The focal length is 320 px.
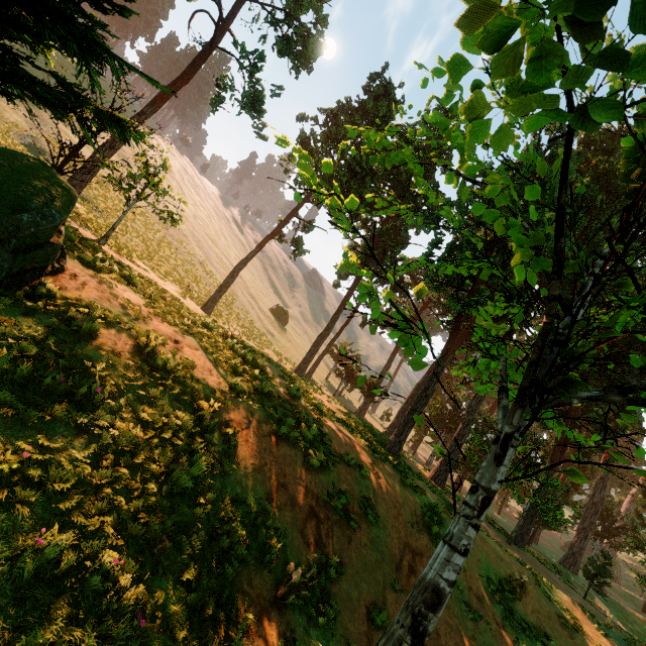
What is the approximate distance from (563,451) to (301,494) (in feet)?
92.6

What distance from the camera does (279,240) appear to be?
88.6 feet

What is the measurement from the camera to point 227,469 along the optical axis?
23.3 ft

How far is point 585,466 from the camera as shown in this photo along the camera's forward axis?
140 feet

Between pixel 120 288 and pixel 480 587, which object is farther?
pixel 480 587

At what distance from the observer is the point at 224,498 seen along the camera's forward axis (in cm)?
675

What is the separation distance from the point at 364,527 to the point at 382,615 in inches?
82.1

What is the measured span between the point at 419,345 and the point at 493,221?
1870 mm

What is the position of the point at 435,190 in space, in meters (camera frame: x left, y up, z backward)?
(-9.17, 10.82, -26.33)

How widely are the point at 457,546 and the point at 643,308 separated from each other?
3223 mm

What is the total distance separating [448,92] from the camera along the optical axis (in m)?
5.61

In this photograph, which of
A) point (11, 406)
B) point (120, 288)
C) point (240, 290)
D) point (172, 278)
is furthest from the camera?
point (240, 290)

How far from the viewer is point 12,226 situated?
603cm

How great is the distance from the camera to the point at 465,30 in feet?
7.11

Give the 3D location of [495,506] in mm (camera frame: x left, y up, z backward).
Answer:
(-30104, -32046, -56500)

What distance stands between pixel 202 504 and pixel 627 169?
8779 millimetres

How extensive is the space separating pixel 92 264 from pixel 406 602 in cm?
1086

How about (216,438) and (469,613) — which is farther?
(469,613)

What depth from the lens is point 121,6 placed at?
4.33m

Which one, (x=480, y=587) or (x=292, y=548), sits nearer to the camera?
(x=292, y=548)

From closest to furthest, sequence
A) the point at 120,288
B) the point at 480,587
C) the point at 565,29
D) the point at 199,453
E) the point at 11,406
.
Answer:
the point at 565,29, the point at 11,406, the point at 199,453, the point at 120,288, the point at 480,587

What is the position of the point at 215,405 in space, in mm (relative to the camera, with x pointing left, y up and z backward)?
(2556, -1956, -7680)

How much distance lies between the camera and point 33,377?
17.5 ft
